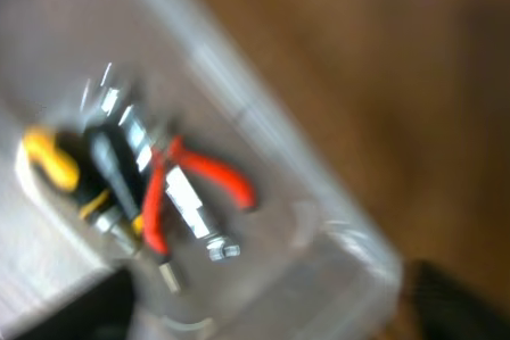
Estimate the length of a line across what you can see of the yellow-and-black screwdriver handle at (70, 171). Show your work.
Actual size ≈ 8.3 cm
Opposite edges: (37, 126), (101, 212)
Apparent size = √((101 - 37)² + (212 - 126)²) = 107 px
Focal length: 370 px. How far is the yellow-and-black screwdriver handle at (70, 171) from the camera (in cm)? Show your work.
Distance = focal length · actual size / apparent size = 370 · 8.3 / 107 = 28.7 cm
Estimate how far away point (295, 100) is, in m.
0.30
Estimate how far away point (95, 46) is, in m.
0.28
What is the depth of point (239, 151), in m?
0.30
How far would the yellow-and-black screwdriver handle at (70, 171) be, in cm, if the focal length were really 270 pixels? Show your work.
Distance = focal length · actual size / apparent size = 270 · 8.3 / 107 = 20.9 cm
